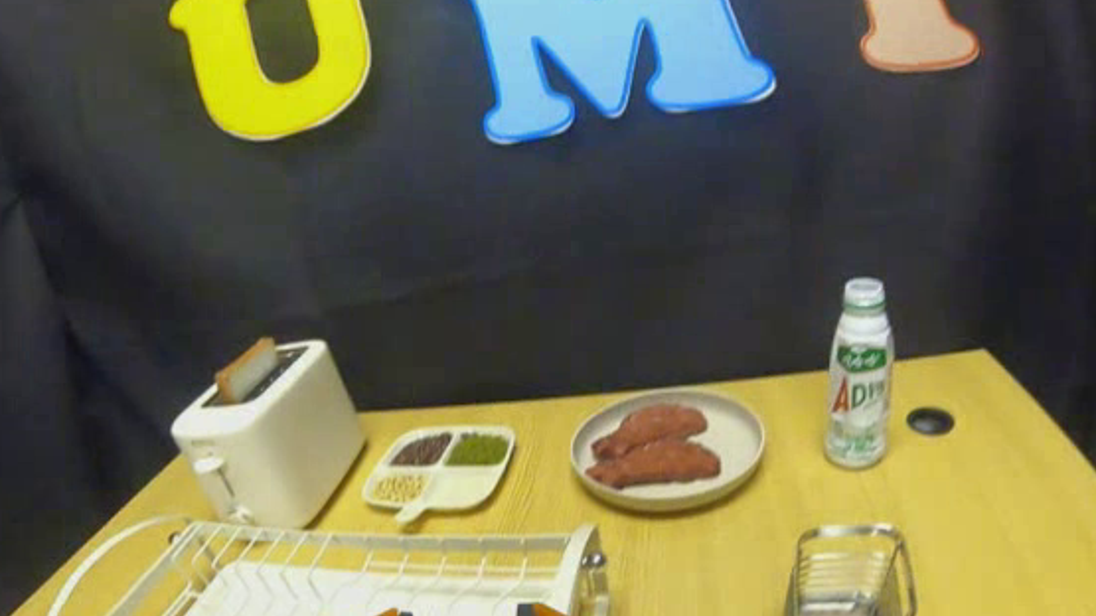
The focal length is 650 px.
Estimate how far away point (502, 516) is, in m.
0.616
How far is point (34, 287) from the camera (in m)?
0.960
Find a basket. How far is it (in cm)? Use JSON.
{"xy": [846, 609], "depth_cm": 35.0}
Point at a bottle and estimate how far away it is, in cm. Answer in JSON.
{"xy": [860, 374], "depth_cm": 48.5}
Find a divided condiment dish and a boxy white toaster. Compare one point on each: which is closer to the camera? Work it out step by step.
Divided condiment dish: pixel (441, 466), depth ≈ 71.1 cm
Boxy white toaster: pixel (267, 431), depth ≈ 62.6 cm
Compare the depths: 62.6 < 71.1
Closer: boxy white toaster
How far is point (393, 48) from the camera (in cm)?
70.4
